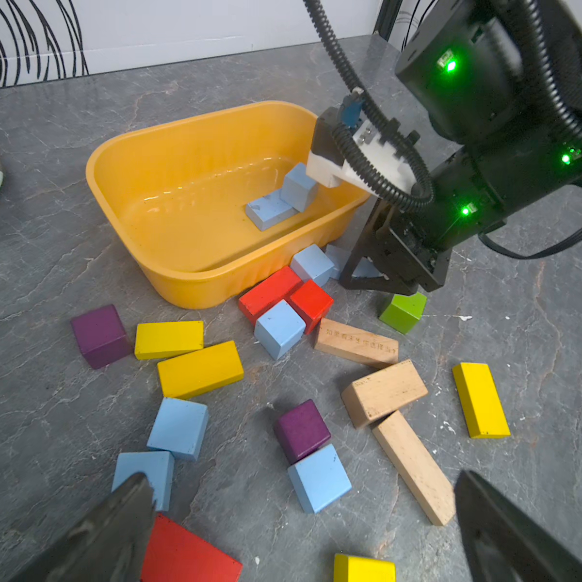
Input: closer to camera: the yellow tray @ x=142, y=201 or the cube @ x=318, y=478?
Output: The cube, I think.
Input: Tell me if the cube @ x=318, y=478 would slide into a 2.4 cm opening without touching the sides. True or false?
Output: False
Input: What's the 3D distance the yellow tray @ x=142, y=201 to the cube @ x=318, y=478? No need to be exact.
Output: 29 cm or so.
